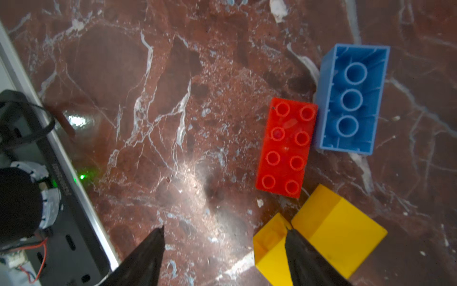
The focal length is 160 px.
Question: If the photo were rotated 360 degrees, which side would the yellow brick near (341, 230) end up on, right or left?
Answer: Right

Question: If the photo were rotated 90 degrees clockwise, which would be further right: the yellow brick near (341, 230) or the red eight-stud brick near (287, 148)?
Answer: The red eight-stud brick

